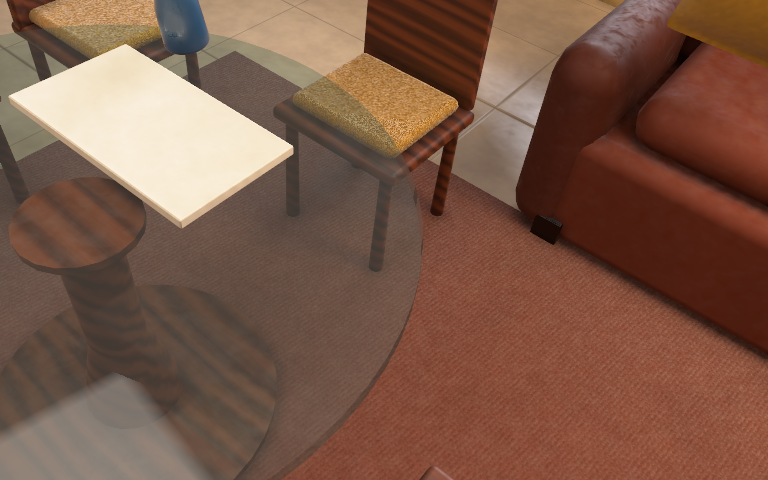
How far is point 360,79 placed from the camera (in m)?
2.15

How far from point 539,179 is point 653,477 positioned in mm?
983

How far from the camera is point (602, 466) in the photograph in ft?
6.12

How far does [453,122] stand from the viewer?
2.12 m

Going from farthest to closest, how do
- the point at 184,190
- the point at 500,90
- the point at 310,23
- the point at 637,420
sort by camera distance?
the point at 310,23 > the point at 500,90 > the point at 637,420 > the point at 184,190

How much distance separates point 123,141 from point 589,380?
57.82 inches

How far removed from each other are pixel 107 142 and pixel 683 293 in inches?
70.32

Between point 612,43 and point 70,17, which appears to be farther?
point 70,17

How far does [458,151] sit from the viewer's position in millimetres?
2753

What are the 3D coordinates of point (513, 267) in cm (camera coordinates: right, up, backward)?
(44.7, -9.5, -234.0)

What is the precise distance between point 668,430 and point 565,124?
95.7 centimetres

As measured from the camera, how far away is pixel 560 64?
2.06 meters

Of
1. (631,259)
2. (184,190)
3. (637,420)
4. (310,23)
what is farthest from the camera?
(310,23)

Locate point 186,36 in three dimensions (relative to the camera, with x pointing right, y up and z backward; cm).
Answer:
(-49.5, 51.0, -169.8)

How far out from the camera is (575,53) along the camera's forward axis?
79.43 inches

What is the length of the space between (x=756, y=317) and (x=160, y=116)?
1.82 metres

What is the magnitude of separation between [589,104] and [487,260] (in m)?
0.63

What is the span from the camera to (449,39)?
2.06 metres

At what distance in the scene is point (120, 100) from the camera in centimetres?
155.4

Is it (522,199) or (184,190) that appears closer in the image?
(184,190)

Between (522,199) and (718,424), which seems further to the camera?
(522,199)

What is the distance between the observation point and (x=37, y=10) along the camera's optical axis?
2.25 meters

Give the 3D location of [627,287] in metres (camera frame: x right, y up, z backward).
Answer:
(0.834, -0.163, -2.323)
